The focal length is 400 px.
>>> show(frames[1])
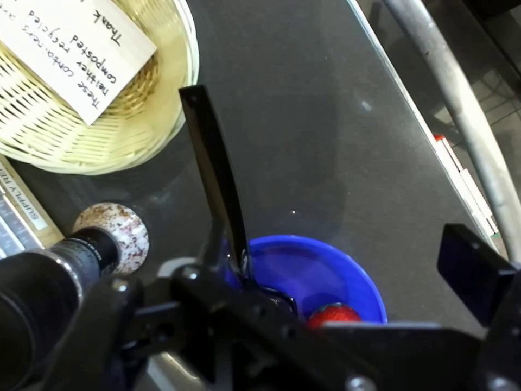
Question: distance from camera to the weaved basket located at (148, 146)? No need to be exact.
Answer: 10 inches

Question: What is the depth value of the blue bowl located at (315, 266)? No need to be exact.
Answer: 12 inches

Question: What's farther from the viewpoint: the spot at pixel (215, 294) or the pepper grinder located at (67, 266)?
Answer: The pepper grinder located at (67, 266)

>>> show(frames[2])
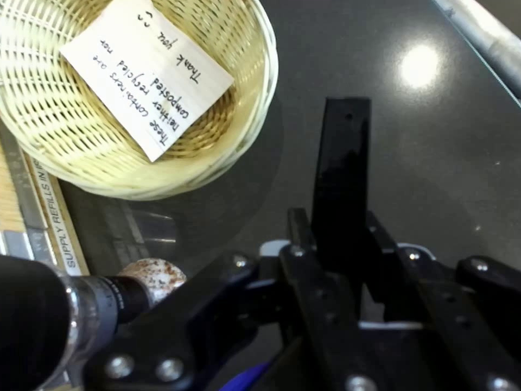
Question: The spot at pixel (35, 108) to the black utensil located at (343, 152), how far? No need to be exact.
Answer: 9 inches

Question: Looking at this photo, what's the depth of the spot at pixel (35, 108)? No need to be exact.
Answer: 10 inches

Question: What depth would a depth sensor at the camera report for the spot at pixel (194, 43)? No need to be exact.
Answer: 11 inches

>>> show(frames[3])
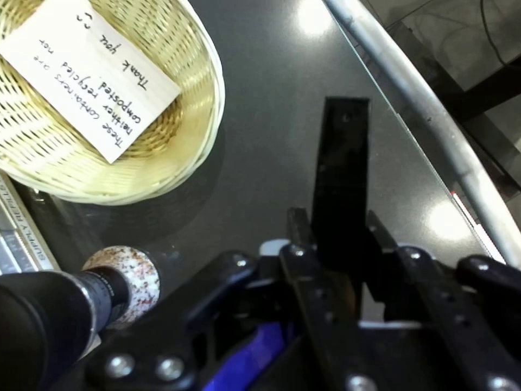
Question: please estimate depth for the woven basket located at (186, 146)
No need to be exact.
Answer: 11 inches

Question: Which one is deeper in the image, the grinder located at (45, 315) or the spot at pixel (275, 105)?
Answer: The spot at pixel (275, 105)

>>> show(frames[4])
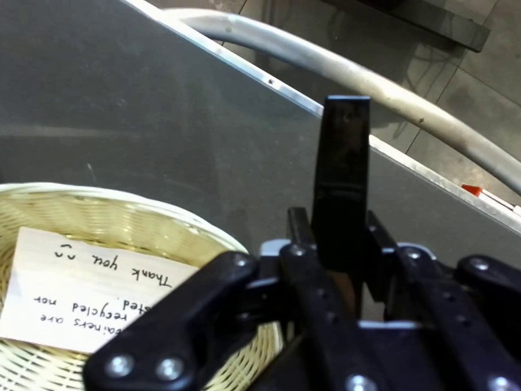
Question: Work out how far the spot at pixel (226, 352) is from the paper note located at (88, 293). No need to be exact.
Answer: 8 inches

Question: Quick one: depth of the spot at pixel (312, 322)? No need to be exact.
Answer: 3 inches

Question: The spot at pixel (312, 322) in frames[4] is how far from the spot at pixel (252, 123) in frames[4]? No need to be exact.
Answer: 8 inches

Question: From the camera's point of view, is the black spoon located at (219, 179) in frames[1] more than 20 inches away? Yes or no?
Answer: No

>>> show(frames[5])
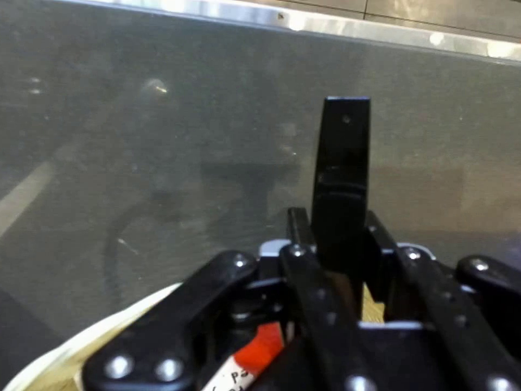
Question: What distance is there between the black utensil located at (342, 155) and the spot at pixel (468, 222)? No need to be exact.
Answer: 5 inches

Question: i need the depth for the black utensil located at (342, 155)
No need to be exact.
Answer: 6 inches

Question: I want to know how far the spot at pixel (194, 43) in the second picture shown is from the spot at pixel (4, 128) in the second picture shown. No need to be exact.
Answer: 6 inches

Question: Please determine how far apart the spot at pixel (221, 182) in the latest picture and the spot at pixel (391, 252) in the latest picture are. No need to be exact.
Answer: 4 inches

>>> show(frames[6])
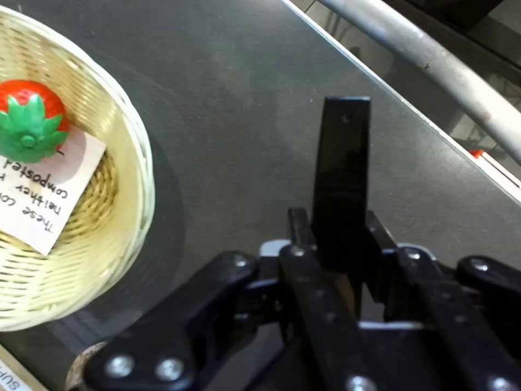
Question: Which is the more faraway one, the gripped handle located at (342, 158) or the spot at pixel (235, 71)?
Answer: The spot at pixel (235, 71)

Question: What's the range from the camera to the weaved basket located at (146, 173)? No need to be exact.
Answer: 8 inches

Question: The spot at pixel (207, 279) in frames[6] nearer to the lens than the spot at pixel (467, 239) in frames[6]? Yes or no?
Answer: Yes

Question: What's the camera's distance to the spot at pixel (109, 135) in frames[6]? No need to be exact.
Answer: 9 inches

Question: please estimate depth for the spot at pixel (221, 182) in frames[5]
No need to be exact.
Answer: 8 inches

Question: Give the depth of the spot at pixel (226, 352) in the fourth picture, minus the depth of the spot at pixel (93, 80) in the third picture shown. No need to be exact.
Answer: -7 inches

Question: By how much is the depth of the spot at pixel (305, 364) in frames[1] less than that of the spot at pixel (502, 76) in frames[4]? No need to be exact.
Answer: 44 inches

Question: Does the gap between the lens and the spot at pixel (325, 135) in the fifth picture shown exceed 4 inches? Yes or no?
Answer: Yes

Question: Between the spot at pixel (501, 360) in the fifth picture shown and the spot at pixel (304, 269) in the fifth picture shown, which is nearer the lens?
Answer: The spot at pixel (501, 360) in the fifth picture shown

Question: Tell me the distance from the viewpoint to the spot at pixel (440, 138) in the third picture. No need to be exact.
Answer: 15 inches

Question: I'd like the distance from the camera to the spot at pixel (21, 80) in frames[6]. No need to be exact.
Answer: 8 inches

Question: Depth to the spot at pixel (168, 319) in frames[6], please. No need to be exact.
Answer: 4 inches

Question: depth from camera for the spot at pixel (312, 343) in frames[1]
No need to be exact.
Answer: 3 inches

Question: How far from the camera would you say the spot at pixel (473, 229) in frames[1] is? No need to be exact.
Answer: 12 inches

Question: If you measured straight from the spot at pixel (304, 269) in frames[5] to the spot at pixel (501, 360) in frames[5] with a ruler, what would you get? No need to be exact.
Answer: 2 inches

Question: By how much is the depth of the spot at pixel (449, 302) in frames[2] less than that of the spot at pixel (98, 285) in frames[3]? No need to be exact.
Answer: 6 inches

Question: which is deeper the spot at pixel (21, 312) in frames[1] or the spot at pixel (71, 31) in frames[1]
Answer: The spot at pixel (71, 31) in frames[1]

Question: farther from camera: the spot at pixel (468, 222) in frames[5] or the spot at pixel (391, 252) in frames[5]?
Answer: The spot at pixel (468, 222) in frames[5]

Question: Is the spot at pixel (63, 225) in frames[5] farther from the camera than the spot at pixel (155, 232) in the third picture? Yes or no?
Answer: No

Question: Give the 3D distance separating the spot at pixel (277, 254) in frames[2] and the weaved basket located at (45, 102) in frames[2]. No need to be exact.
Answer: 9 inches

